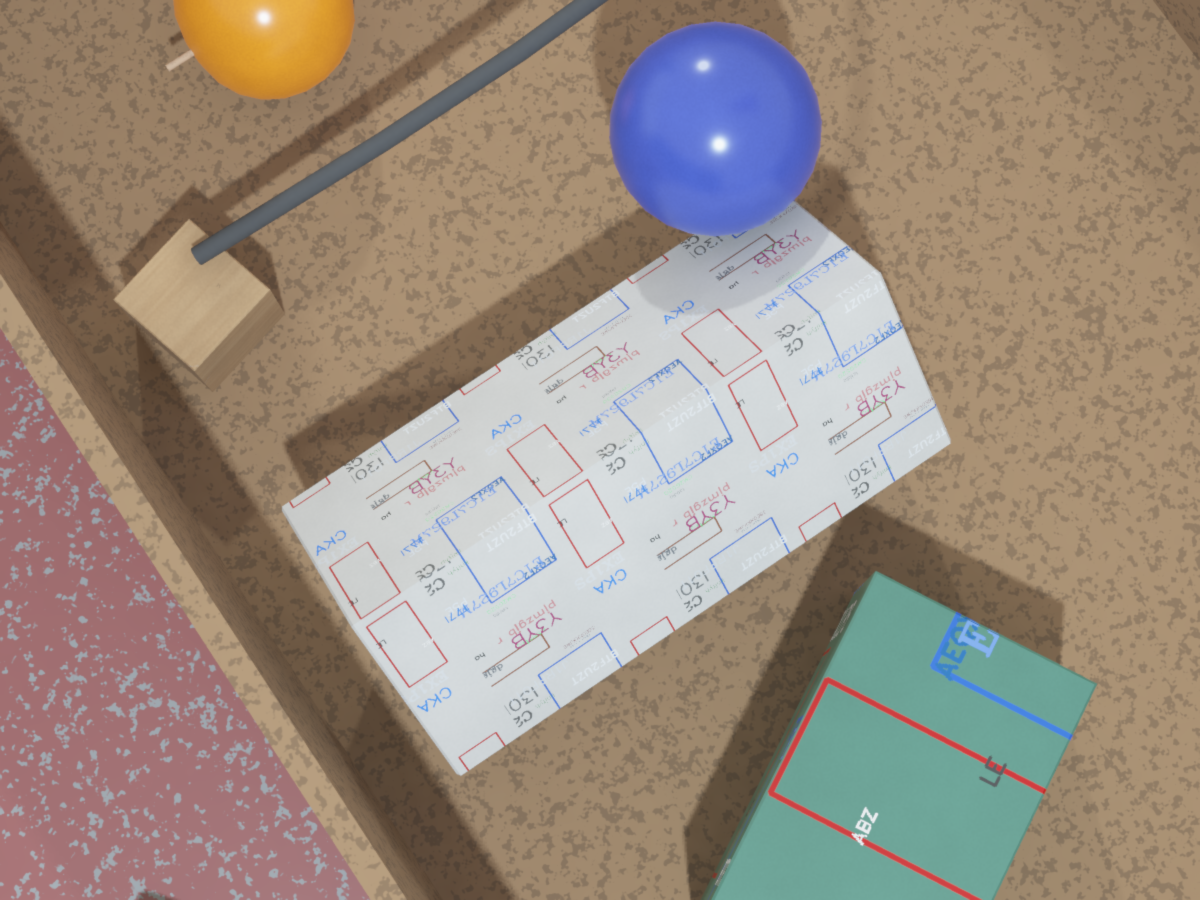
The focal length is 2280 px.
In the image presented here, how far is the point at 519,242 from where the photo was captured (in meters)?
0.80

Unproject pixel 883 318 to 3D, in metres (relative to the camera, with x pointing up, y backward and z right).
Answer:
(0.040, -0.700, 0.087)

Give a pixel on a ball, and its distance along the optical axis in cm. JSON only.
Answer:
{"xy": [715, 129], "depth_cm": 68.5}

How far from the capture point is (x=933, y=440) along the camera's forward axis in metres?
0.73

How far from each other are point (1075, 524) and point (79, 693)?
345 millimetres

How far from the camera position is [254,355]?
31.15 inches

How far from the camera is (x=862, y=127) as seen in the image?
0.81 metres

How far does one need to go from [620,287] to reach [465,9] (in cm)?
14.0

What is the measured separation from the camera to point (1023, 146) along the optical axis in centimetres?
80.3

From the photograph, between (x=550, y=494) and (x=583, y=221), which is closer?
(x=550, y=494)

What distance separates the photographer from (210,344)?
29.69 inches

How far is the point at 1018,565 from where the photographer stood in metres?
0.78

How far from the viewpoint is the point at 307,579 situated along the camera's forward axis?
0.78 metres

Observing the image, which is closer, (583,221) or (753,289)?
(753,289)

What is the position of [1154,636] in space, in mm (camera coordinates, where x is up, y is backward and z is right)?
(-63, -774, 188)

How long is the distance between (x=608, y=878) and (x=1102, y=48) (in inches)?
13.34

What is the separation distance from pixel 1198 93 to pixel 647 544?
0.27m

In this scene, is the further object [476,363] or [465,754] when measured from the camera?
[476,363]
